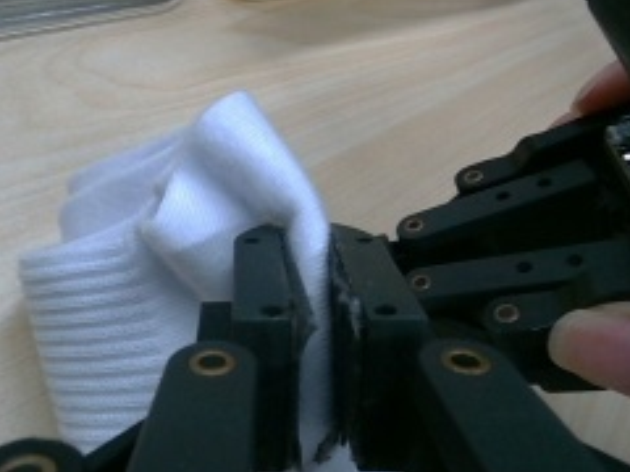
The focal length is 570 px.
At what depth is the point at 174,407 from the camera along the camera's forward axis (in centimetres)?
5.8

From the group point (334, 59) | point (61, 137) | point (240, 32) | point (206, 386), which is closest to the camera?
point (206, 386)

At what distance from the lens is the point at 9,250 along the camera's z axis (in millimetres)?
144

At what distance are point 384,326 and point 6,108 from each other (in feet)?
0.47

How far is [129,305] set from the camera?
91 mm

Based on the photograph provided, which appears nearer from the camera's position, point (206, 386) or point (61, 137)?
point (206, 386)

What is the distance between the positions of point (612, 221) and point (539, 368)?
1.59 inches

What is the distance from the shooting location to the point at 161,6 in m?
0.21

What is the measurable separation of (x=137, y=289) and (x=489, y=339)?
7.6 centimetres

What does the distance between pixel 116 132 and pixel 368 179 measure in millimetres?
102

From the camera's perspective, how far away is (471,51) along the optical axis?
0.33 meters

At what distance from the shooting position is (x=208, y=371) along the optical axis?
0.212ft

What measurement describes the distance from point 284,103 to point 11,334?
0.14 m

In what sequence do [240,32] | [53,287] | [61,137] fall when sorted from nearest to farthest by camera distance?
[53,287]
[61,137]
[240,32]

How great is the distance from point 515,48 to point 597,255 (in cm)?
27.4

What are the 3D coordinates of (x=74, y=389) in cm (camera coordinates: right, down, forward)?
(-4.0, 2.5, 9.1)

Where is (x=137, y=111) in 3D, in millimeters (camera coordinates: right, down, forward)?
(-60, -42, 187)

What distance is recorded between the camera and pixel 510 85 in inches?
13.22

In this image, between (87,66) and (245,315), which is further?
(87,66)

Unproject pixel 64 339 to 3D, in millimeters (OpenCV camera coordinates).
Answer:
(-42, 17, 91)

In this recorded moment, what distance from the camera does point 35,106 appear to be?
0.17 m

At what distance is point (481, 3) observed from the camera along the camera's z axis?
365 millimetres

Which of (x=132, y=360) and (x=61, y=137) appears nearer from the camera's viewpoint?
(x=132, y=360)
